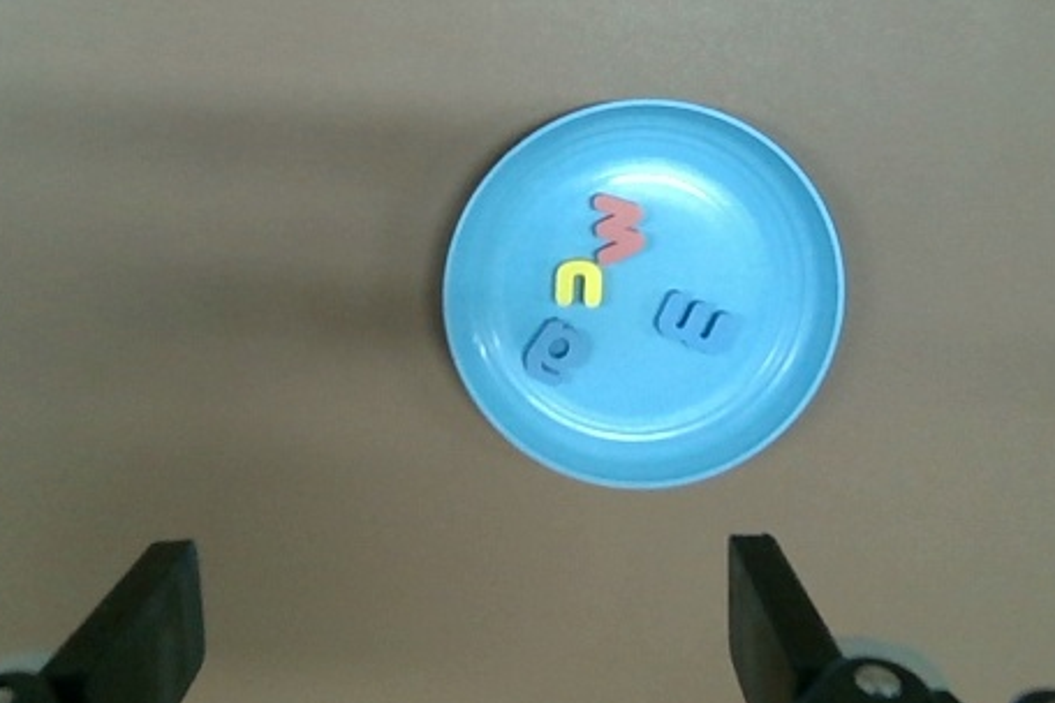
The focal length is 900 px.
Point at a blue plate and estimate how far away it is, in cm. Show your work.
Pixel: (646, 271)
Edge pixels: (445, 293), (843, 293)
Size in the image = 843 − 445 = 398 px
Real size ≈ 19.6 cm
Depth = focal length × real size / size in the image = 900 × 19.6 / 398 = 44.3 cm
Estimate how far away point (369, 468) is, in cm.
48.2
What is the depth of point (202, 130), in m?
0.454
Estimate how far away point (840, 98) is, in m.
0.446
